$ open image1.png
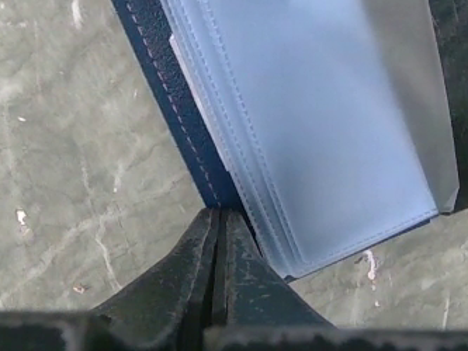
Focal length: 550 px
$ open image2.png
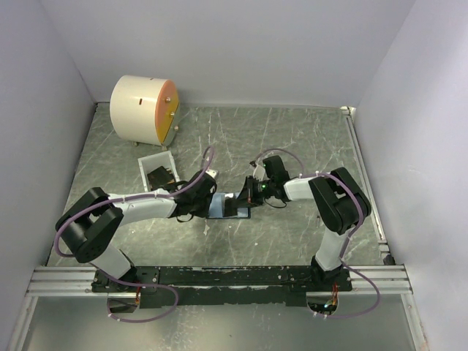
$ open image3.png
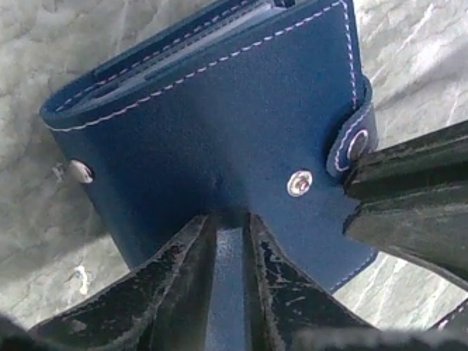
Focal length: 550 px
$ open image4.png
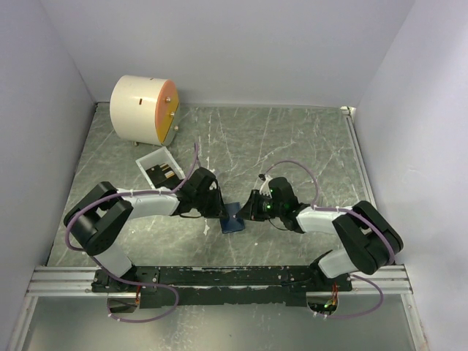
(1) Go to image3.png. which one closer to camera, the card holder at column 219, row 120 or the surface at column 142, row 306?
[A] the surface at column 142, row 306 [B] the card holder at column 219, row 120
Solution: [A] the surface at column 142, row 306
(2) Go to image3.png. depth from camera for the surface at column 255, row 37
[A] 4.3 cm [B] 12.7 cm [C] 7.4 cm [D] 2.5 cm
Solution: [B] 12.7 cm
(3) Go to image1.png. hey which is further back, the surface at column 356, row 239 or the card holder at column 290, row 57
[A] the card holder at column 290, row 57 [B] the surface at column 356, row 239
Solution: [B] the surface at column 356, row 239
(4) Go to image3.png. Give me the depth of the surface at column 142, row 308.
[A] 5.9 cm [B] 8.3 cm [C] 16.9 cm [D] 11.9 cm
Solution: [B] 8.3 cm
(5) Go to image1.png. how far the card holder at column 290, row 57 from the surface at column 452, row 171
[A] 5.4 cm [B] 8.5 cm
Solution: [A] 5.4 cm
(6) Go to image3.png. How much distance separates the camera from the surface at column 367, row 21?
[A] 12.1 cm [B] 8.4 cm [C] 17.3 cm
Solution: [C] 17.3 cm
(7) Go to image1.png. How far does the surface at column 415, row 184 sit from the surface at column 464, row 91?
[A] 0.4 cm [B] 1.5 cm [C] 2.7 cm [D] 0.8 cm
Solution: [C] 2.7 cm
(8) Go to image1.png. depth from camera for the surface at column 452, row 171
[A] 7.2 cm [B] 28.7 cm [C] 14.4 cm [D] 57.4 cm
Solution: [C] 14.4 cm
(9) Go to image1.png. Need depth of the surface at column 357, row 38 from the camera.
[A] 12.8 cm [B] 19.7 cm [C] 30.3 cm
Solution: [A] 12.8 cm
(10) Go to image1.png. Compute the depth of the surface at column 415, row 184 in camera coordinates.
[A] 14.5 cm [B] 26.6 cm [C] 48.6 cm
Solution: [A] 14.5 cm
